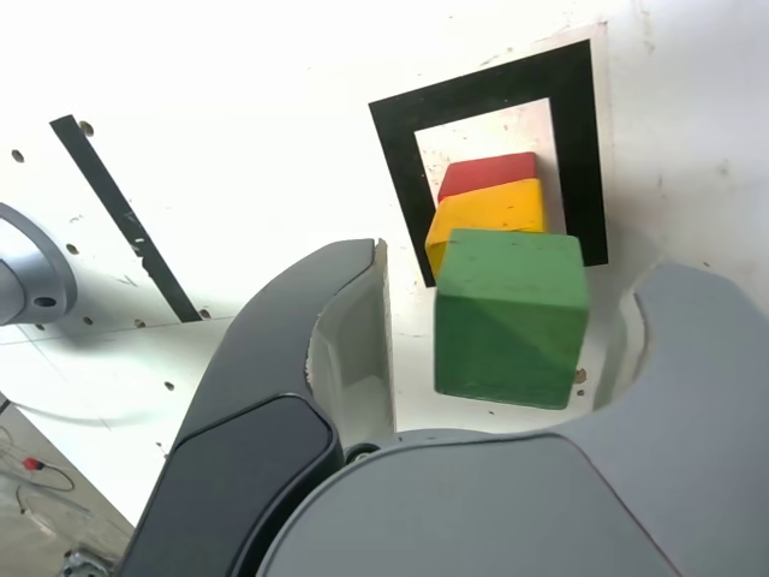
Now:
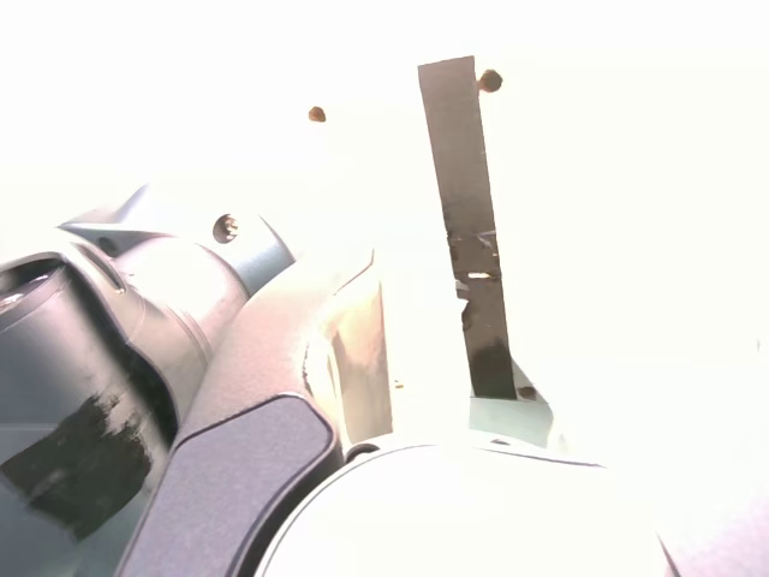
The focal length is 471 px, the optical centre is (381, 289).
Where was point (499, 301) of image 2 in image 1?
[157, 254]
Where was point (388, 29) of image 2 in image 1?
[26, 103]
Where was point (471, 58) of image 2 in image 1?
[71, 116]
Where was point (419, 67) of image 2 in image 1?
[50, 122]
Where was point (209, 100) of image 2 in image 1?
out of view
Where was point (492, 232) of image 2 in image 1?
[131, 211]
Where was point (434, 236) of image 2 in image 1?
[106, 218]
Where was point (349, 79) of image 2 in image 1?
[21, 132]
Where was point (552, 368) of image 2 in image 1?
[206, 293]
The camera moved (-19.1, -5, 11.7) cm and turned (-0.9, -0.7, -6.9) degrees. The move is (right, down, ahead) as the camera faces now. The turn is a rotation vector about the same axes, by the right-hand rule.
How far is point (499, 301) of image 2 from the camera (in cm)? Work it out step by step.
Same point in image 1: (157, 254)
Lens distortion: small
With the camera's turn undone = (157, 254) rotated by (0.9, 0.7, 6.9) degrees = (170, 221)
Parallax in x = 170 - 499 = -329 px
Pixels from centre = 170 - 381 = -211 px
Depth = (focal length * move right - pixels from centre * move ahead) / parallax = (471 * (-19.1) - (-211) * 11.7) / (-329) = (-8996.1 - (-2468.7)) / (-329) = -6527.4 / (-329) = 19.8 cm
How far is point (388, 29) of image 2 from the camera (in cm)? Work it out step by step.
Same point in image 1: (26, 103)
Lens distortion: small
With the camera's turn undone = (26, 103) rotated by (0.9, 0.7, 6.9) degrees = (58, 55)
Parallax in x = 58 - 388 = -330 px
Pixels from centre = 58 - 381 = -323 px
Depth = (focal length * move right - pixels from centre * move ahead) / parallax = (471 * (-19.1) - (-323) * 11.7) / (-330) = (-8996.1 - (-3779.1)) / (-330) = -5217 / (-330) = 15.8 cm
